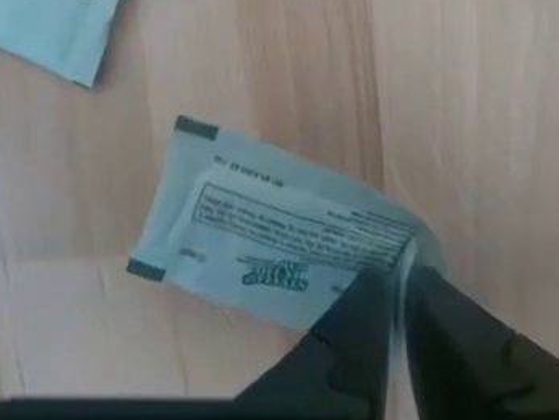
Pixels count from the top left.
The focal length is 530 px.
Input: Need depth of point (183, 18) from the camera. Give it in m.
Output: 0.082 metres.
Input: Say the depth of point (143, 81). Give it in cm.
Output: 8.6 centimetres.
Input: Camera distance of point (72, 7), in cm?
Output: 8.5 centimetres.
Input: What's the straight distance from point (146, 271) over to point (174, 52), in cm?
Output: 3.6 centimetres.
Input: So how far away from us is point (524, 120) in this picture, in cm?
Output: 7.5 centimetres.
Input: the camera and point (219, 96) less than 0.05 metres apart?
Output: No.
